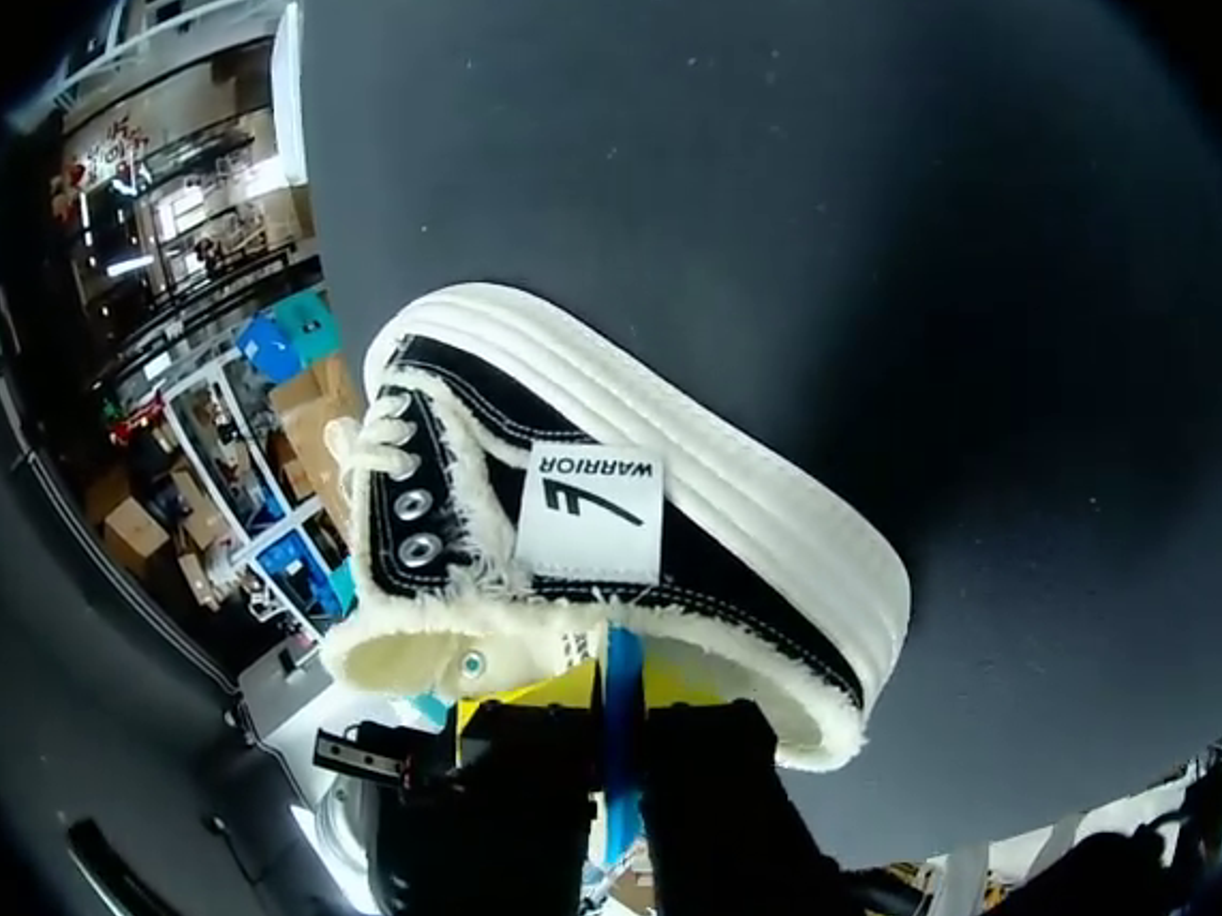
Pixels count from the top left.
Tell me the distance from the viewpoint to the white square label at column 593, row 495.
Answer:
0.112 m
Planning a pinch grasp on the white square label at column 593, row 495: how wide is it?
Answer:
0.035 m
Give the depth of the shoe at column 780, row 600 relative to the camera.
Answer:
0.102 m
